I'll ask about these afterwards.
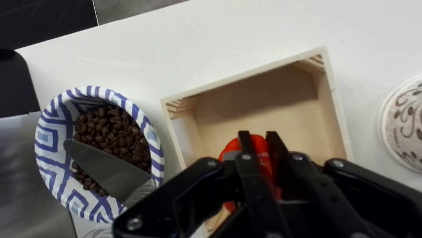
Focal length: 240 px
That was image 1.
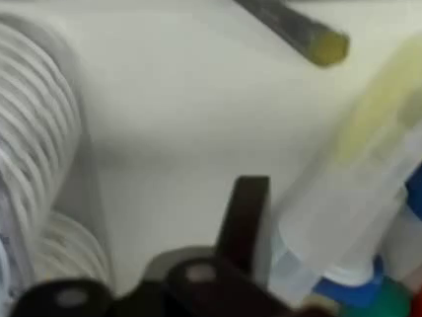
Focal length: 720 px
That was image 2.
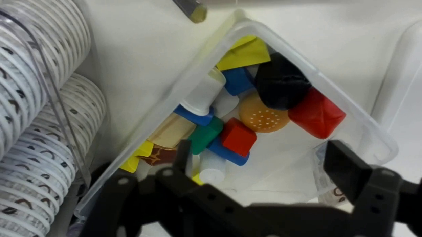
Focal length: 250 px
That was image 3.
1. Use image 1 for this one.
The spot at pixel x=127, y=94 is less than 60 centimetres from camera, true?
yes
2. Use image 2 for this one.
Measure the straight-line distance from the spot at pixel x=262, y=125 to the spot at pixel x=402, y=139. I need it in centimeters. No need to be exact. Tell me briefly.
Just about 14 centimetres.
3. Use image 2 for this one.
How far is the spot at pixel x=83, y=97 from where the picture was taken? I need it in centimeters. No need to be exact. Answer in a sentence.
Its depth is about 35 centimetres.
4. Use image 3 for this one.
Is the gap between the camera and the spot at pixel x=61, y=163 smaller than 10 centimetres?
no
